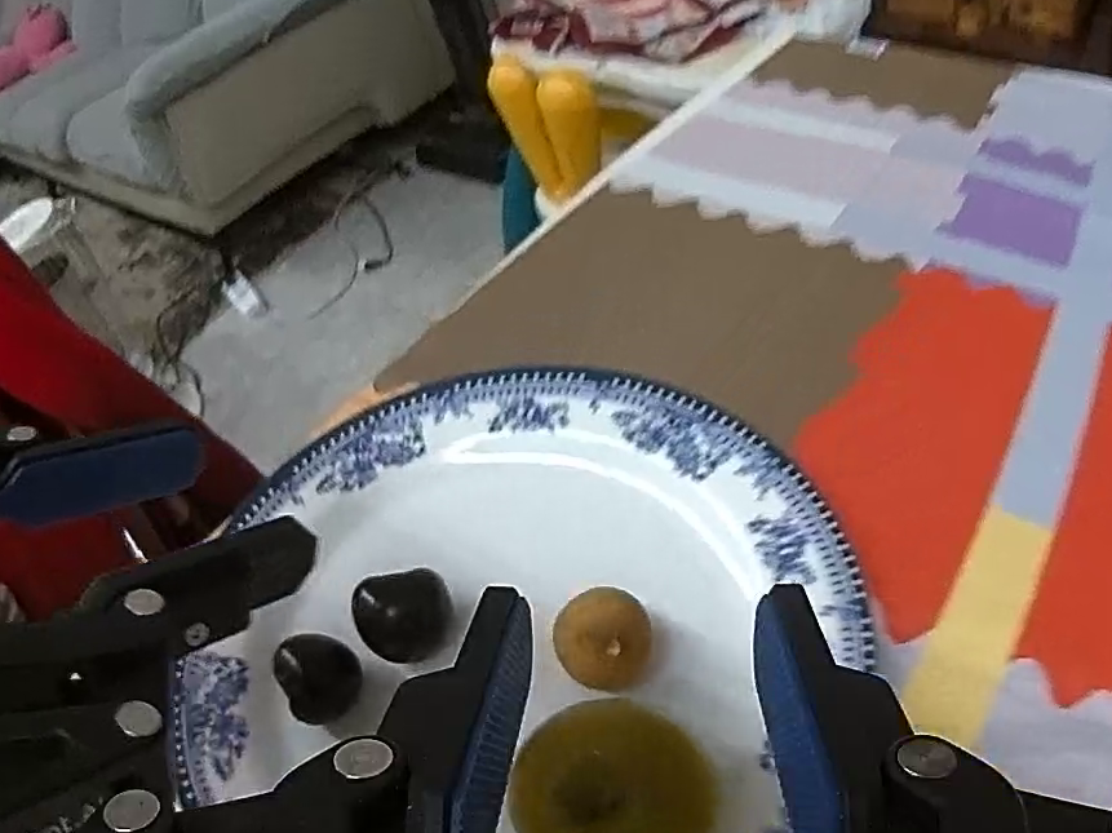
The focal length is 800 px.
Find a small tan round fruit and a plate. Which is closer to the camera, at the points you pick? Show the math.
Small tan round fruit: at (605, 627), depth ~ 20.7 cm
Plate: at (548, 482), depth ~ 26.9 cm
Depths: 20.7 < 26.9
Closer: small tan round fruit
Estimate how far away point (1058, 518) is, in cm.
23.9
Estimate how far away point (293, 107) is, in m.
1.61
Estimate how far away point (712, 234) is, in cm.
37.0
